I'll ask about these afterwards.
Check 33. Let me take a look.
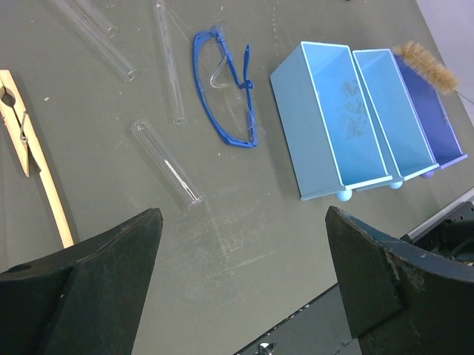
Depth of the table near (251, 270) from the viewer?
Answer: roughly 30.5cm
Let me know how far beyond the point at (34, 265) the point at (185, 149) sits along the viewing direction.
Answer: roughly 22.6cm
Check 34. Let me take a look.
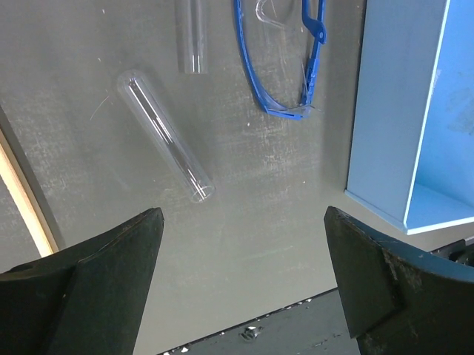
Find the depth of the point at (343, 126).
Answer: roughly 24.5cm
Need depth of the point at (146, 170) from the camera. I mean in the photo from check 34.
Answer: roughly 21.1cm
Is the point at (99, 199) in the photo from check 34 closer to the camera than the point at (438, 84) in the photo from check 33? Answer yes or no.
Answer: yes
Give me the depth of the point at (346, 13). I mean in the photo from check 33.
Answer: roughly 48.3cm
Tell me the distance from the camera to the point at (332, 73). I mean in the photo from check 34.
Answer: roughly 22.7cm
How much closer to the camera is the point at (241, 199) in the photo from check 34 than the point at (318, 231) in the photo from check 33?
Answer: 11.2cm
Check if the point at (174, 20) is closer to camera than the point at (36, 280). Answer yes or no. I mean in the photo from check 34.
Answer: no
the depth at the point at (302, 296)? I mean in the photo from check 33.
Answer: roughly 32.3cm
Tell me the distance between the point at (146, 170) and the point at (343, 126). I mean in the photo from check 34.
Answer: roughly 16.5cm
